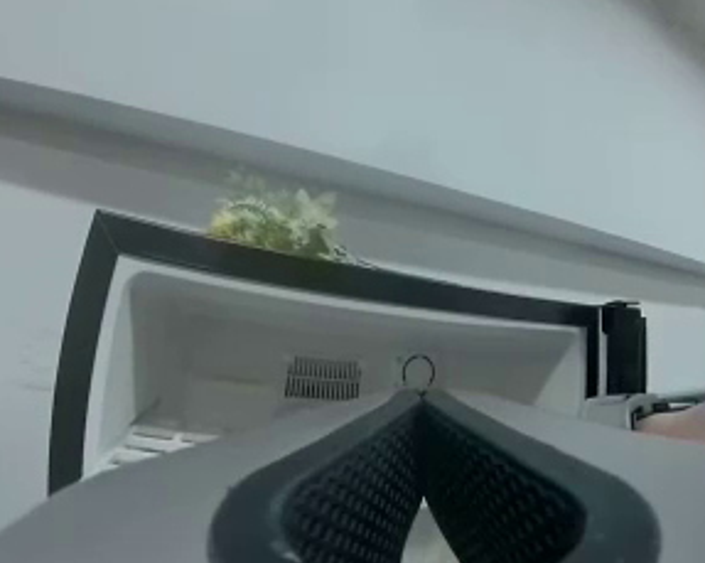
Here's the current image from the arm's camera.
Which one is farther, camera-wise: the spot at pixel [173, 133] or the spot at pixel [320, 188]?

The spot at pixel [320, 188].

How long would a straight line from the spot at pixel [153, 143] to the spot at pixel [627, 60] be? I need it in meters. No need to be exact.

1.56 metres.

Does the gap between the lens and the spot at pixel [561, 57] exceed 1.3 metres?

Nope.

